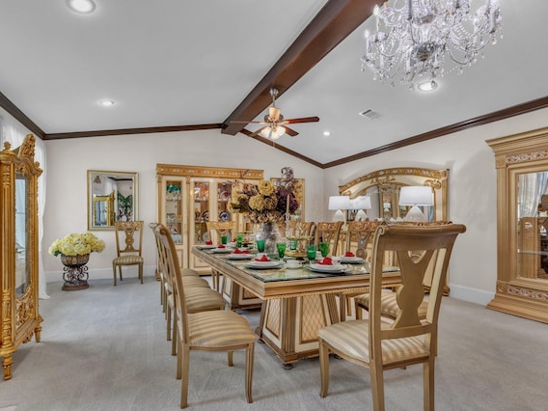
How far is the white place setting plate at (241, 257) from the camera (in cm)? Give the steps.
Edges: (225, 256), (254, 256)
True span: about 22.6 cm
Span in the image = 254 - 225 = 29 px
Focal length: about 300 px
Depth = focal length * true span / span in the image = 300 * 22.6 / 29 = 233.8 cm
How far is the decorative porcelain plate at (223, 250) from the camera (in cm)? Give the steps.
Edges: (210, 250), (233, 249)
True span: about 22.1 cm
Span in the image = sqrt((233 - 210)^2 + (250 - 249)^2) = 23 px
Depth = focal length * true span / span in the image = 300 * 22.1 / 23 = 288.3 cm
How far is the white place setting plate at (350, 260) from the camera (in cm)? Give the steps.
Edges: (338, 259), (364, 260)
True span: about 19.1 cm
Span in the image = sqrt((364 - 338)^2 + (260 - 259)^2) = 26 px
Depth = focal length * true span / span in the image = 300 * 19.1 / 26 = 220.4 cm
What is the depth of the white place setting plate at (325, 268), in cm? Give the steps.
Edges: (308, 267), (346, 269)
True span: about 22.8 cm
Span in the image = sqrt((346 - 308)^2 + (269 - 267)^2) = 38 px
Depth = focal length * true span / span in the image = 300 * 22.8 / 38 = 180.0 cm
